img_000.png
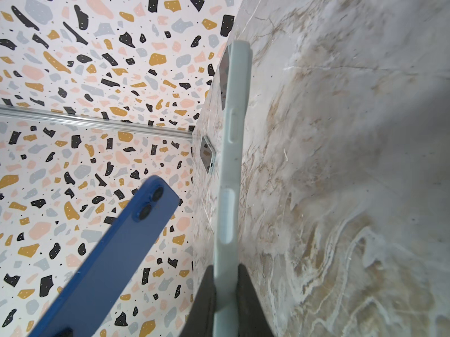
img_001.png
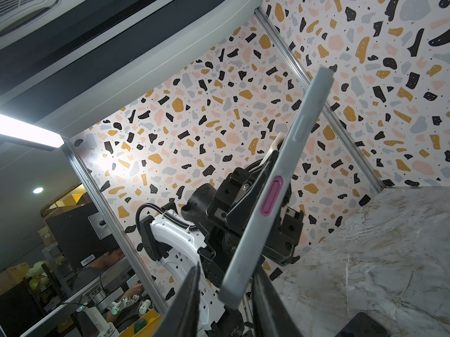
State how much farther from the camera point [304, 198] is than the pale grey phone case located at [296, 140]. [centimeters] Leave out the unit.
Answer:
73.9
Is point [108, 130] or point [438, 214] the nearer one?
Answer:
point [438, 214]
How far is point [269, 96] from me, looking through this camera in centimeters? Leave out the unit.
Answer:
88.9
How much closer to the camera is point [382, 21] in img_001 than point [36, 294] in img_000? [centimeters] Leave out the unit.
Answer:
9.6
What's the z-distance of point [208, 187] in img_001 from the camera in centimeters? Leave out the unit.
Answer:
31.3
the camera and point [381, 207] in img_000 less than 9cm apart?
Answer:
Nope.
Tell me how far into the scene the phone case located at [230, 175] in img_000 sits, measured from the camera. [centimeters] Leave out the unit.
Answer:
9.0
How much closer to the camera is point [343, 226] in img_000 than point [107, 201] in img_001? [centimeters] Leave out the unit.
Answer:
62.8
